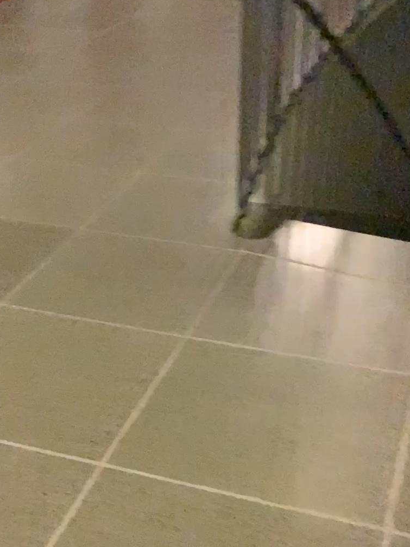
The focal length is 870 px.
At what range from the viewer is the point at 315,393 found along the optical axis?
8.17ft

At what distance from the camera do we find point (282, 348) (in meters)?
2.70

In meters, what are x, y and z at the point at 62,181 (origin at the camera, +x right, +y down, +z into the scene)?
(-0.65, -0.42, 3.98)

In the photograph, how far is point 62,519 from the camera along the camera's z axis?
201 cm

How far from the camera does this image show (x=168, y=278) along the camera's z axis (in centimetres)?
313

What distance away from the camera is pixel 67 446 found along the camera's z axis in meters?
2.27

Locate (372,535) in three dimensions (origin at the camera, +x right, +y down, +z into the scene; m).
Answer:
(0.38, 0.60, 1.98)

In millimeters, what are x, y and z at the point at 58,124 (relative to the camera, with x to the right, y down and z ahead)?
(-792, -807, 4694)

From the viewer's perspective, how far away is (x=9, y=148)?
436 centimetres

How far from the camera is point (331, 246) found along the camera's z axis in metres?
3.36

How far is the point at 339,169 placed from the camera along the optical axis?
415 centimetres

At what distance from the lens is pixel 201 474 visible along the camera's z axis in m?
2.17

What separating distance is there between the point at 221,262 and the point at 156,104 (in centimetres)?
201
